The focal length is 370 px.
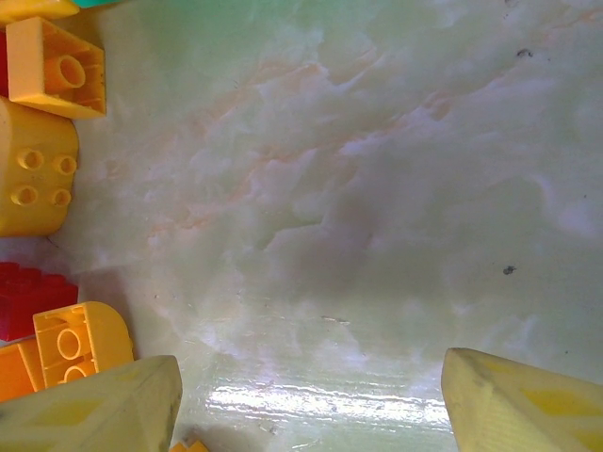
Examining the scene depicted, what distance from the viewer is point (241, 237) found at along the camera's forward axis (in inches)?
6.02

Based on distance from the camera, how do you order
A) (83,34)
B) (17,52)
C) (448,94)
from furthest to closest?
(83,34)
(17,52)
(448,94)

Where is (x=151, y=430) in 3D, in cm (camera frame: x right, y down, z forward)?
(-3.3, 4.4, 7.9)

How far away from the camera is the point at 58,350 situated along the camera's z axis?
0.513 ft

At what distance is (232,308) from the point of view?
155mm

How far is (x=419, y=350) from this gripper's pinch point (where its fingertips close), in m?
0.057

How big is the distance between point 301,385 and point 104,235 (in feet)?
0.381

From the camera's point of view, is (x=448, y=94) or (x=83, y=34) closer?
(x=448, y=94)

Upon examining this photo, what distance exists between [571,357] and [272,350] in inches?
4.12

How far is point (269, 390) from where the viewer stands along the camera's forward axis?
15.0cm

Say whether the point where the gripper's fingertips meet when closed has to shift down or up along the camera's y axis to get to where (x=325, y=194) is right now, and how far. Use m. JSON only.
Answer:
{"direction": "up", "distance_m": 0.049}

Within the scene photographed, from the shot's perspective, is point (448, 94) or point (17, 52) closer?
point (448, 94)

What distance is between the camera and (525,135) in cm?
12.0

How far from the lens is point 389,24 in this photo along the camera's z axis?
0.436 feet

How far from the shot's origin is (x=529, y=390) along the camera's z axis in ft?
0.227

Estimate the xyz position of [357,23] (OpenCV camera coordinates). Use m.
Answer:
(0.020, -0.076, 0.137)

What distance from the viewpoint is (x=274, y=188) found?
0.485ft

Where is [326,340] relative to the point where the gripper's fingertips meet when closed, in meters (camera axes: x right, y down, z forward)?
(0.007, 0.008, 0.050)

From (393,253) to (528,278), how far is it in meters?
0.045

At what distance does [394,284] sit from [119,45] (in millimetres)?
164

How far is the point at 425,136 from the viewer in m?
0.130

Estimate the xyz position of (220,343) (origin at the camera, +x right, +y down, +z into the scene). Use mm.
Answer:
(-36, 50, 157)

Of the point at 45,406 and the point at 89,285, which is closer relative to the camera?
the point at 45,406

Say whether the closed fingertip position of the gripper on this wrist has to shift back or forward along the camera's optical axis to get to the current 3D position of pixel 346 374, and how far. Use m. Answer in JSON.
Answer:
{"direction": "forward", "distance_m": 0.048}

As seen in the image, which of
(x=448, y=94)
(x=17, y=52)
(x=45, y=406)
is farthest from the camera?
(x=17, y=52)

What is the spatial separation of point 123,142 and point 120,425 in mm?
139

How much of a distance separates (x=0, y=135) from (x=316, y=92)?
13.2 centimetres
